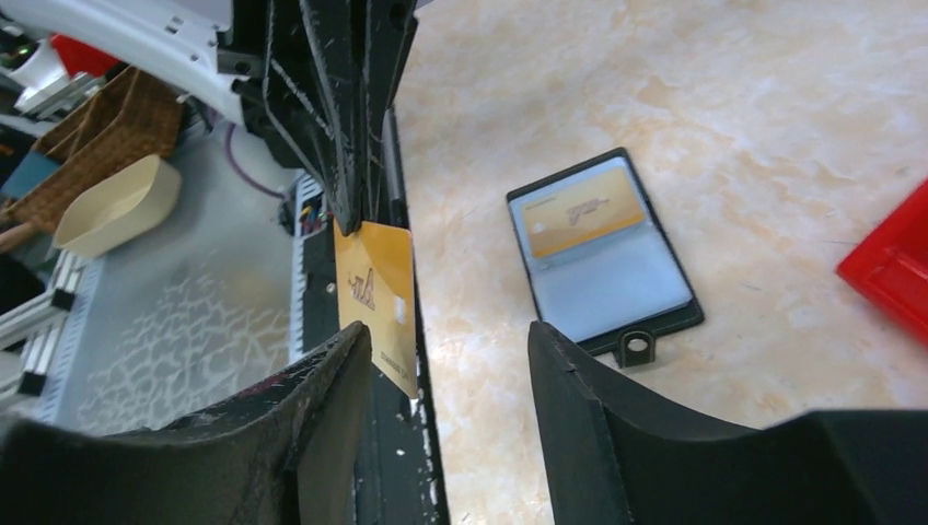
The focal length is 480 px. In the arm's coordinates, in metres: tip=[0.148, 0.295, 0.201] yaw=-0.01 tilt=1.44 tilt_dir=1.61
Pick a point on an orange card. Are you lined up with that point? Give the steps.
Orange card: at (377, 296)
Where the gripper would land if it went straight down: (575, 445)
Error right in the image ≈ -0.028 m
Error up in the image ≈ 0.017 m
Image right, in the arm's axes = (cos(yaw), sin(yaw)) = (cos(-0.01), sin(-0.01)) = (1.000, -0.010)
Image up, in the arm's axes = (-sin(yaw), cos(yaw)) = (0.010, 1.000)
Move = error right × image right + error up × image up = -0.028 × (1.000, -0.010) + 0.017 × (0.010, 1.000) = (-0.028, 0.017) m
Target = tip + move = (0.148, 0.295) + (-0.028, 0.017) = (0.120, 0.312) m
Length of the move = √((-0.028)² + 0.017²) = 0.033 m
Lined up (within 0.02 m)? 0.033 ≥ 0.02, so no
